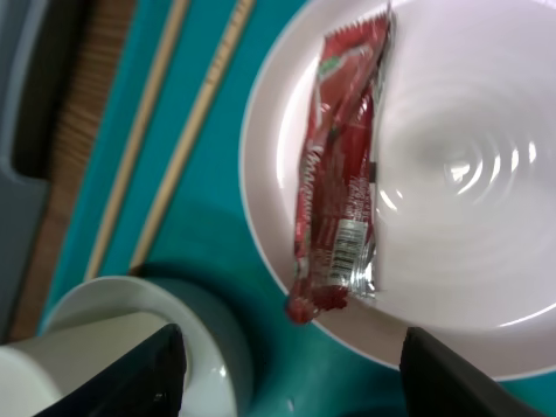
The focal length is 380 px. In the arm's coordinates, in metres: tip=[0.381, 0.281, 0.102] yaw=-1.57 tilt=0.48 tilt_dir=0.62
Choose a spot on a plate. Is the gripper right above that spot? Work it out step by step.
Plate: pixel (521, 229)
Where the gripper would land: (345, 276)
Error right in the image: about 0.075 m
Error up in the image: about 0.024 m
Image right, in the arm's axes = (cos(yaw), sin(yaw)) = (cos(-1.57), sin(-1.57)) = (0.001, -1.000)
Image up, in the arm's axes = (-sin(yaw), cos(yaw)) = (1.000, 0.001)
Move = error right * image right + error up * image up = 0.075 * (0.001, -1.000) + 0.024 * (1.000, 0.001) = (0.024, -0.075) m
Target = tip + move = (0.381, 0.281) + (0.024, -0.075) = (0.405, 0.206) m
Length of the move = sqrt(0.024^2 + (-0.075)^2) = 0.079 m
Lined up (within 0.02 m)? 0.079 >= 0.02, so no
